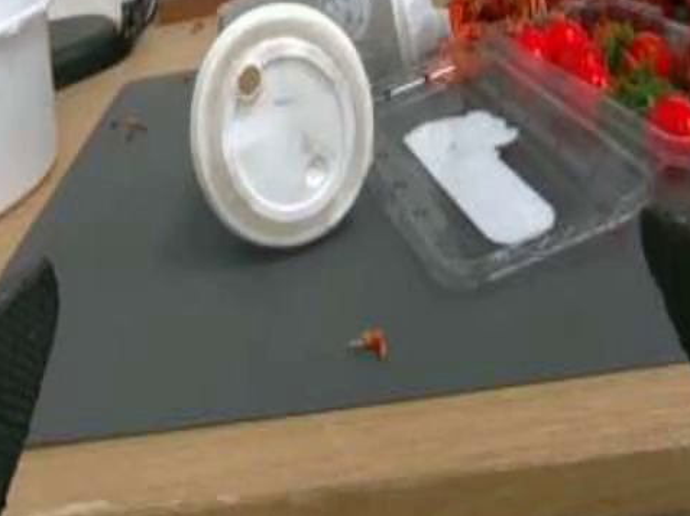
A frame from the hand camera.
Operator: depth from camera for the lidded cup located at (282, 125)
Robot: 33.4 centimetres.
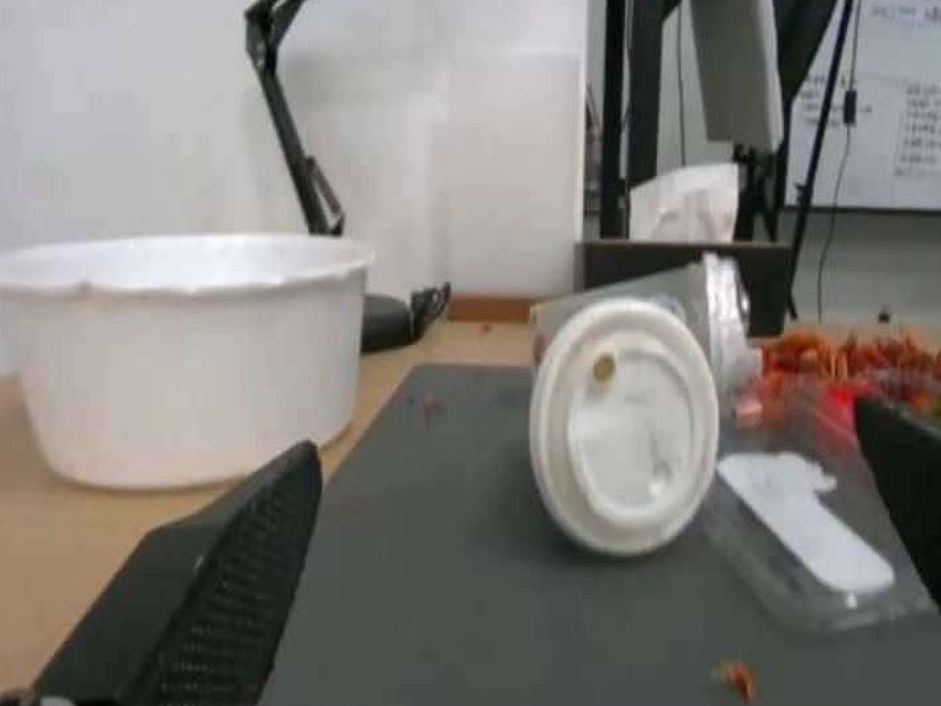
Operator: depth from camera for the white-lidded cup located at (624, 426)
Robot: 28.8 centimetres.
